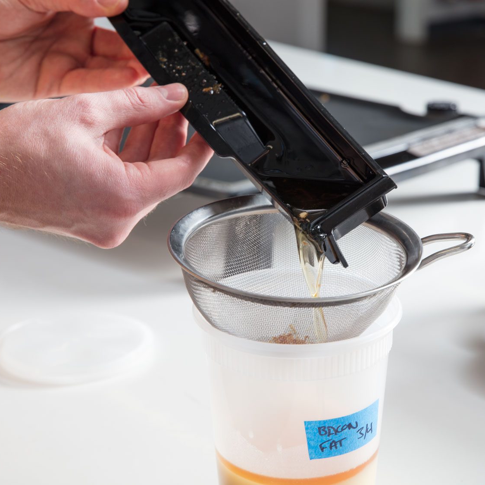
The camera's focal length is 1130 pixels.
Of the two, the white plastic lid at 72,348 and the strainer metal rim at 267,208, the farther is the white plastic lid.
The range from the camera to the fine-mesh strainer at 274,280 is 73.9 centimetres.
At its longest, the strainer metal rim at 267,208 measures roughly 15.4 centimetres.
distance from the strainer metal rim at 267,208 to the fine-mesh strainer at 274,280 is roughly 4.7 centimetres
